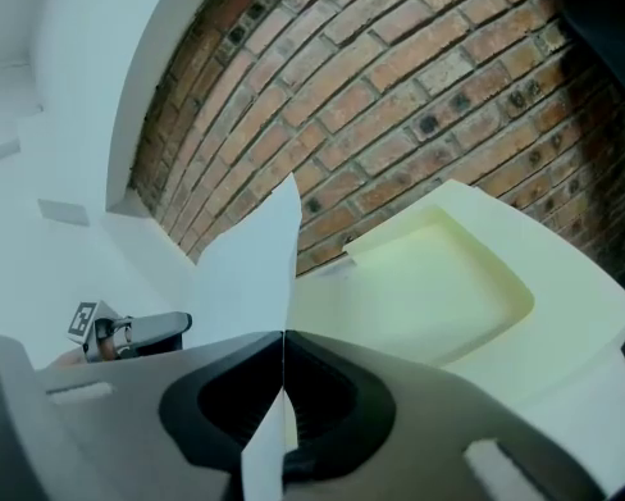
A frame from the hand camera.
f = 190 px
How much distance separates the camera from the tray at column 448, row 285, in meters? 0.237 m
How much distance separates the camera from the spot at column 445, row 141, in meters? 0.299 m
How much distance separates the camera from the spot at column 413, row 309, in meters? 0.257 m
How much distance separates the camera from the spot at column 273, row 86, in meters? 0.312 m
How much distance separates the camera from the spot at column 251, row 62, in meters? 0.286 m
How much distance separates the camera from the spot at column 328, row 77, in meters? 0.285 m
